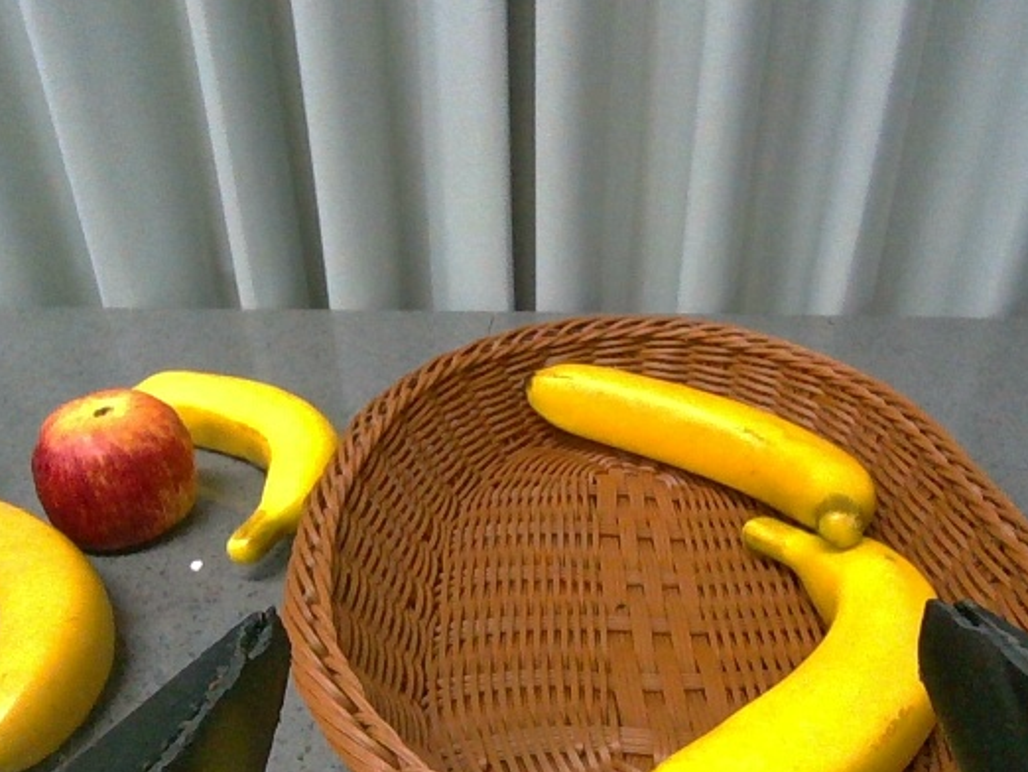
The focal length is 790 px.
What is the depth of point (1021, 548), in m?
0.264
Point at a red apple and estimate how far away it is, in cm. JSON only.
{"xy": [115, 459], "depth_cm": 34.7}
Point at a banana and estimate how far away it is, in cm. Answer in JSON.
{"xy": [36, 684], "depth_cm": 25.9}
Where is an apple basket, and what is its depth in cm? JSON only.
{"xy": [526, 607], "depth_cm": 32.1}
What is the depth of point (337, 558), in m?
0.273
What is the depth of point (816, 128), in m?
0.587
